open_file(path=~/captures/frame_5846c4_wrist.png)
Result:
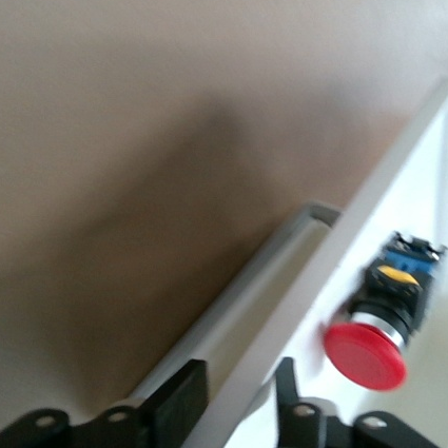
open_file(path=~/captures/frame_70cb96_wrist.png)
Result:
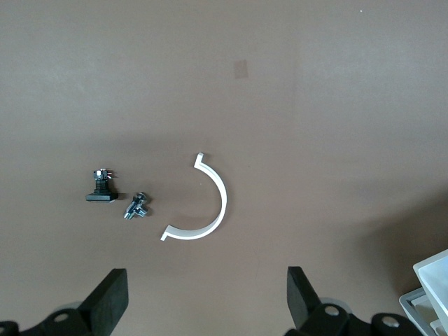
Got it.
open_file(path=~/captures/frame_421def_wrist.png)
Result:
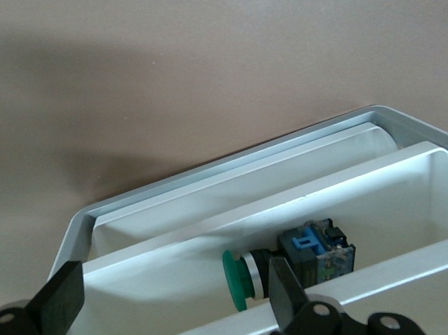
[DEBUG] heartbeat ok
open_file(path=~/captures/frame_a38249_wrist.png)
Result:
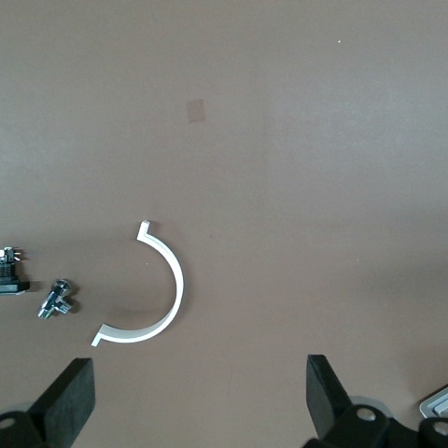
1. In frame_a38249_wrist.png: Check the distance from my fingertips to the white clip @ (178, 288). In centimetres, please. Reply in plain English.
Roughly 36.1 centimeters.
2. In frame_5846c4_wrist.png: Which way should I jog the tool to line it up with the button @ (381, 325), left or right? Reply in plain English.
Going by the photo, right.
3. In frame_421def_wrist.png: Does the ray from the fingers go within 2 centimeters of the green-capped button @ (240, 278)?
No.
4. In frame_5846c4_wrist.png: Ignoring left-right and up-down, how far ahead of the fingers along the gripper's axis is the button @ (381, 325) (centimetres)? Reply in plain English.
Roughly 2.3 centimeters ahead of the tips.
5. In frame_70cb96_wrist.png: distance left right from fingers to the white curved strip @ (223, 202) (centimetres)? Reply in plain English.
Probably 0.5 centimeters right.
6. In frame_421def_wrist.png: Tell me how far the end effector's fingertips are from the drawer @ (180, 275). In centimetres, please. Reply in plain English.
The fingertips are 4.6 centimeters from the drawer @ (180, 275).
